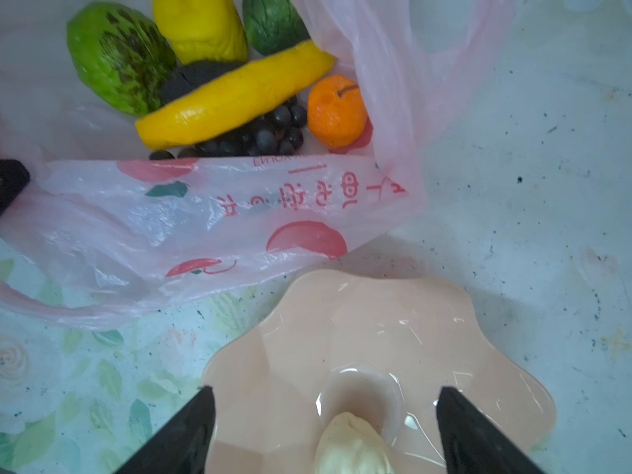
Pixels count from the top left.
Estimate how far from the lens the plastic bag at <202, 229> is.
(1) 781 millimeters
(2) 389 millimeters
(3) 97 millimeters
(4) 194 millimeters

4

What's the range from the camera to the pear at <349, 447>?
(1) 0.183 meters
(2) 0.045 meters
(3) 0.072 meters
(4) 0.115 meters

1

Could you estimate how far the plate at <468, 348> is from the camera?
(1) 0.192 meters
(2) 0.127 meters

1

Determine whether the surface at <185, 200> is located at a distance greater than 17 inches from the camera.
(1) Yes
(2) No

2

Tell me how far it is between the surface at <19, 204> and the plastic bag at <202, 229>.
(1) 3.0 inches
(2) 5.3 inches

2

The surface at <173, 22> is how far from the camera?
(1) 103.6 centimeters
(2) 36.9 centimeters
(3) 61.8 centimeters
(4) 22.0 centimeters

4

